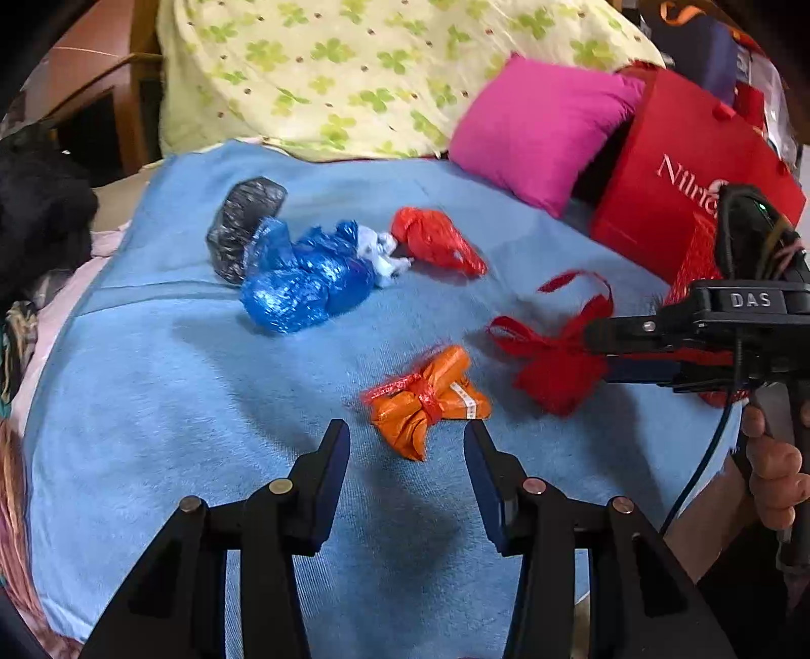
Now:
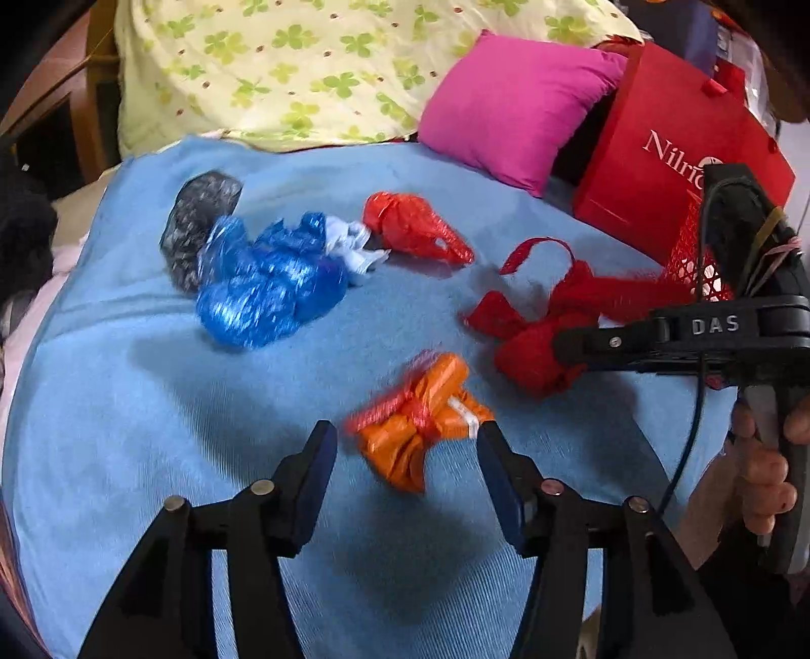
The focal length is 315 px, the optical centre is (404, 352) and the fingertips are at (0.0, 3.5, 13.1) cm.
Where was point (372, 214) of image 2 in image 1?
[399, 227]
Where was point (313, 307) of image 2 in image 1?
[342, 302]
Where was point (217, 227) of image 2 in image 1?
[263, 226]
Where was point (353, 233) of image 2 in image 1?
[381, 242]
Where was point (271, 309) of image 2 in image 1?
[307, 299]
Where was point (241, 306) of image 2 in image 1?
[281, 294]
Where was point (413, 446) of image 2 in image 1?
[417, 419]
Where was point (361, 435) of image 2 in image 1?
[374, 405]
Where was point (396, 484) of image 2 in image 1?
[400, 451]
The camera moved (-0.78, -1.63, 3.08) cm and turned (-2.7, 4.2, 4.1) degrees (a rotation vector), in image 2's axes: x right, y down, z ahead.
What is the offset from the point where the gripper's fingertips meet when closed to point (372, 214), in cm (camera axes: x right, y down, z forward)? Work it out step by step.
Same point in image 1: (399, 227)
Lens distortion: small
With the camera's turn undone = (399, 227) rotated by (2.7, -4.2, -4.1) degrees = (366, 210)
Shift in x = 366 - 372 = -6 px, too small to triangulate
Depth by eye ≈ 25.9 cm
Right of the camera ≈ -2.9 cm
Down from the camera ≈ -12.2 cm
Offset = (right, down, depth) - fingertips = (-2.9, -12.2, 25.9) - (0.0, 3.5, 13.1) = (-2.9, -15.7, 12.8) cm
Would closing now pinch that exact spot? no
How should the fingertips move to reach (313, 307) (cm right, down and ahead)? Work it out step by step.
Same point in image 1: (342, 302)
Lens distortion: small
With the camera's turn undone = (342, 302) rotated by (2.7, -4.2, -4.1) degrees = (313, 291)
Shift in y = 291 - 307 = -16 px
Pixels from centre = 291 - 352 = -61 px
Depth = (focal length × move down - pixels from centre × move ahead) / shift = (315 × (-1.63) - (-61) × 3.08) / (-16) = (-513.45 - (-187.88)) / (-16) = -325.57 / (-16) = 20.3 cm
Right of the camera ≈ -6.1 cm
Down from the camera ≈ -3.0 cm
Offset = (right, down, depth) - fingertips = (-6.1, -3.0, 20.3) - (0.0, 3.5, 13.1) = (-6.1, -6.5, 7.2) cm
Would closing now pinch that exact spot? no
